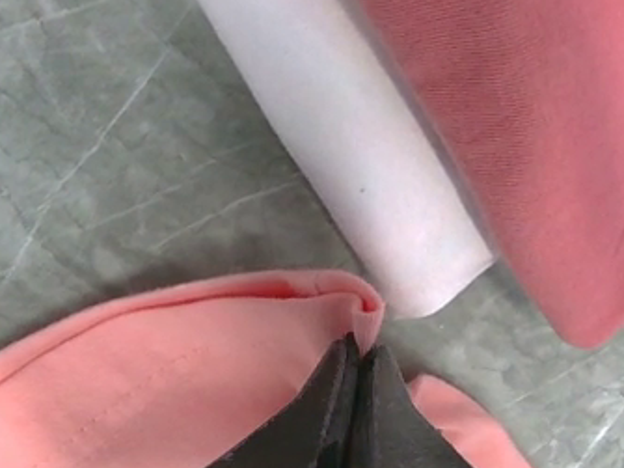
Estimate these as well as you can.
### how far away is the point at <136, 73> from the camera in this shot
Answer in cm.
15.4 centimeters

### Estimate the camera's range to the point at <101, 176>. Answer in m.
0.159 meters

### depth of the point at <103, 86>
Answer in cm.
15.3 centimeters

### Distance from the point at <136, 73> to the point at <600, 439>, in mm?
175 millimeters

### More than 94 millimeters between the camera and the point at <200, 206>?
yes

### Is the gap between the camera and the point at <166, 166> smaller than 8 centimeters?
no

